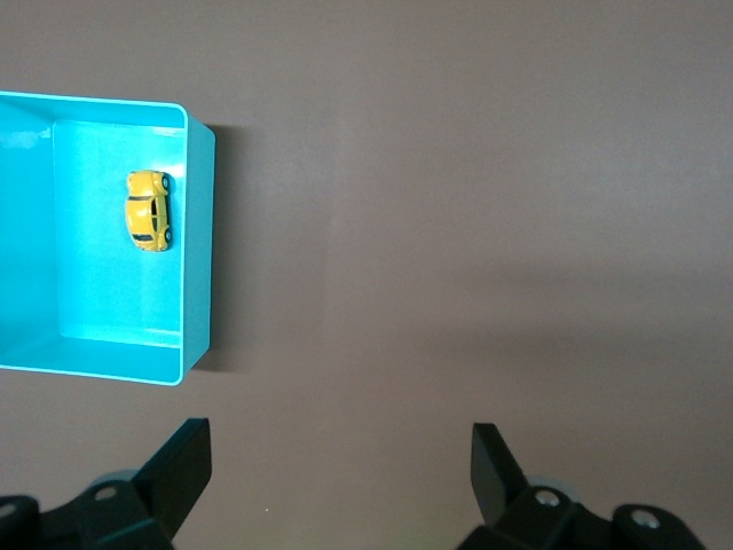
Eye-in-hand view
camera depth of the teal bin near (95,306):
62.2 cm
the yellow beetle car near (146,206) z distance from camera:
55.4 cm
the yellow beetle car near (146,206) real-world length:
10.2 cm
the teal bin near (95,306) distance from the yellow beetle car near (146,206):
18.0 cm
